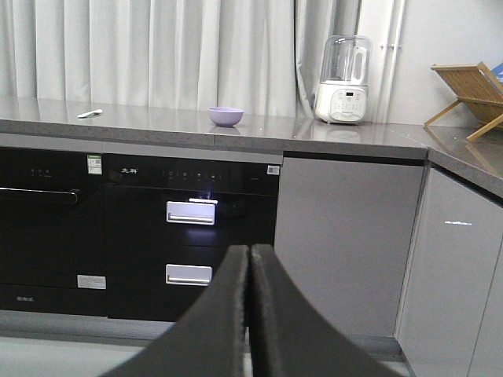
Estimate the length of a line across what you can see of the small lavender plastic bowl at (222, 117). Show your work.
True size ≈ 11.8 cm
Opposite edges: (209, 117), (242, 117)
Size in the image = 242 - 209 = 33 px
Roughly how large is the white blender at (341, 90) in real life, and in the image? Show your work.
True size ≈ 36.4 cm
Opposite edges: (338, 123), (348, 36)
Size in the image = √((348 - 338)² + (123 - 36)²) = 88 px
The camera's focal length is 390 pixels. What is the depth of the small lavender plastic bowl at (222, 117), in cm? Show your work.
Distance from the camera = focal length · true size / size in the image = 390 · 11.8 / 33 = 139.5 cm
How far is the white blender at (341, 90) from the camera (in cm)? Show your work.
Distance from the camera = focal length · true size / size in the image = 390 · 36.4 / 88 = 161.3 cm
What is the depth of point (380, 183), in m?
1.30
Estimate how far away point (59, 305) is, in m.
1.46
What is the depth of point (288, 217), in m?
1.31
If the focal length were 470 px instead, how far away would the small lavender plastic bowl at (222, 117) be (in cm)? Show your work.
Distance from the camera = focal length · true size / size in the image = 470 · 11.8 / 33 = 168.1 cm
